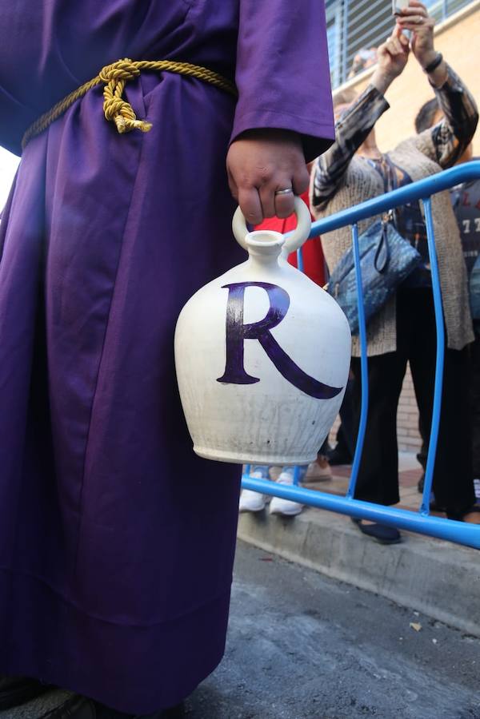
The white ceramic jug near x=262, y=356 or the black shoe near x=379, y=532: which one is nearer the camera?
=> The white ceramic jug
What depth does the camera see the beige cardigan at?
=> Approximately 1.901 metres
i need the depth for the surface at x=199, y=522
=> Approximately 1.171 metres
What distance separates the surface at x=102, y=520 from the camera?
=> Approximately 1.102 metres
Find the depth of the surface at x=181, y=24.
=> Approximately 1.148 metres
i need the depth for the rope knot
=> Approximately 1.125 metres
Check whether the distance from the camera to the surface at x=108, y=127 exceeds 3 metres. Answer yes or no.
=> No
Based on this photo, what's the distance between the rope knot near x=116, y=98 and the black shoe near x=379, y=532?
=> Approximately 1.161 metres
